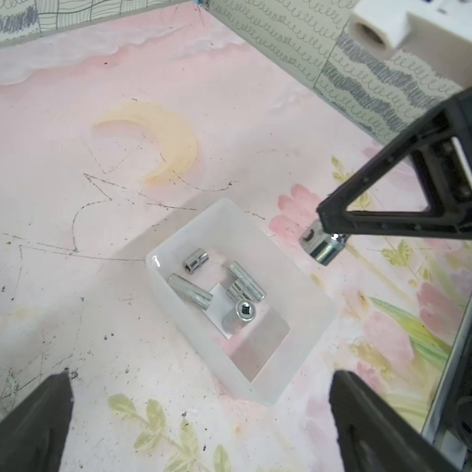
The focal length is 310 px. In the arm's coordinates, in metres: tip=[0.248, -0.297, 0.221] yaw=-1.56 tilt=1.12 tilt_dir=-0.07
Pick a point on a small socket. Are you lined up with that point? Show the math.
Small socket: pixel (195, 260)
Going straight down, the gripper lands at: (158, 437)
Error right in the picture: about 0.027 m
Error up in the picture: about 0.149 m
Picture right, in the arm's axes = (cos(yaw), sin(yaw)) = (cos(-1.56), sin(-1.56)) = (0.011, -1.000)
Picture up, in the arm's axes = (-sin(yaw), cos(yaw)) = (1.000, 0.011)
Move = error right * picture right + error up * picture up = 0.027 * (0.011, -1.000) + 0.149 * (1.000, 0.011) = (0.149, -0.025) m
New position = tip + move = (0.248, -0.297) + (0.149, -0.025) = (0.397, -0.322) m
Length of the move = sqrt(0.149^2 + (-0.025)^2) = 0.151 m
Lined up (within 0.02 m)? 0.151 >= 0.02, so no
